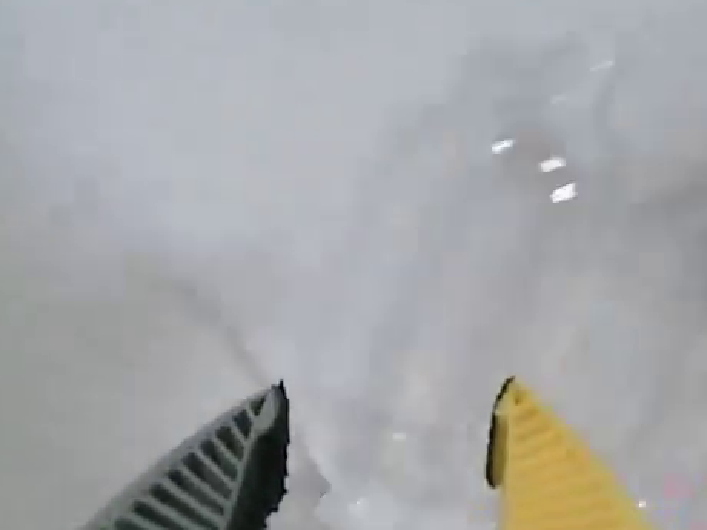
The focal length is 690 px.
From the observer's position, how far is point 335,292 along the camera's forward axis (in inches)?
8.20

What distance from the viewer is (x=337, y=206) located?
204 millimetres

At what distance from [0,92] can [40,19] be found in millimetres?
26

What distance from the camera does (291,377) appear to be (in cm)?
21.6

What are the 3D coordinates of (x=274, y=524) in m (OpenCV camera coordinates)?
(-0.026, 0.086, 0.225)

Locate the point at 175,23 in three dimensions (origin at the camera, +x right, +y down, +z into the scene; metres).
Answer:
(-0.051, -0.069, 0.202)

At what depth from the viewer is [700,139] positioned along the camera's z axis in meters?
0.185

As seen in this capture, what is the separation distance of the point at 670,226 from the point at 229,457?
0.140 metres

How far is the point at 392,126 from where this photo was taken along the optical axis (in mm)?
197

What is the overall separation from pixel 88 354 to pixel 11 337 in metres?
0.027

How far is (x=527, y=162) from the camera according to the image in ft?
0.633

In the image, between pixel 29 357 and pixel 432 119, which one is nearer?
pixel 432 119

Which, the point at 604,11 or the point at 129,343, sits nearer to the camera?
the point at 604,11

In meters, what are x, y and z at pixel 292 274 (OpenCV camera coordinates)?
(-0.018, 0.003, 0.210)

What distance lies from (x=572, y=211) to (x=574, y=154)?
15 mm

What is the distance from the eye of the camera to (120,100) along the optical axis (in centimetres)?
20.9

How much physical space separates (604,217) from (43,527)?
0.213m

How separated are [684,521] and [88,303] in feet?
0.639

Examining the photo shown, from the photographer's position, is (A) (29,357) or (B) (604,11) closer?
(B) (604,11)

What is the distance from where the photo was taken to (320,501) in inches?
8.71

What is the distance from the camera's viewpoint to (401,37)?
0.632 feet
